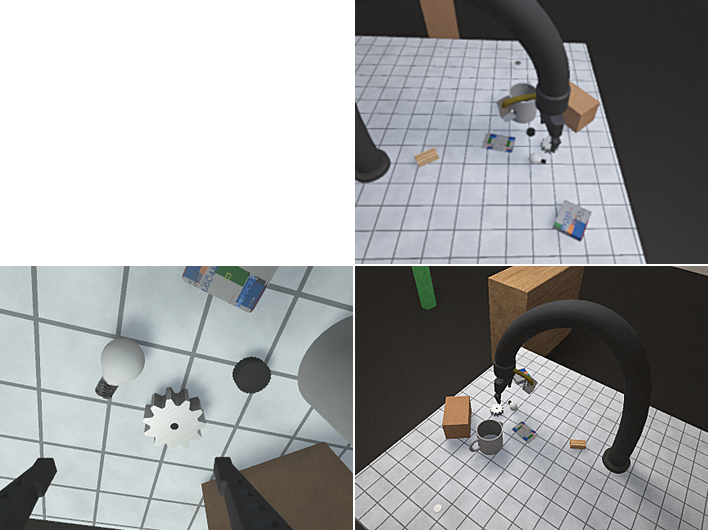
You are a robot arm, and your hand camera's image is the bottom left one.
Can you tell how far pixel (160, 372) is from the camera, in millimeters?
It's roughly 183 millimeters from the lens.
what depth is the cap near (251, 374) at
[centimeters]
Around 17.4 centimeters.
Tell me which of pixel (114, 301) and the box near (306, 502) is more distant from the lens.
My answer is the box near (306, 502).
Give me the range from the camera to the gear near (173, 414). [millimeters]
Estimated at 178 millimeters.
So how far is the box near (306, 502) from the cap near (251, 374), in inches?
Looks like 4.4 inches.
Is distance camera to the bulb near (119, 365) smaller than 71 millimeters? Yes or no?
no
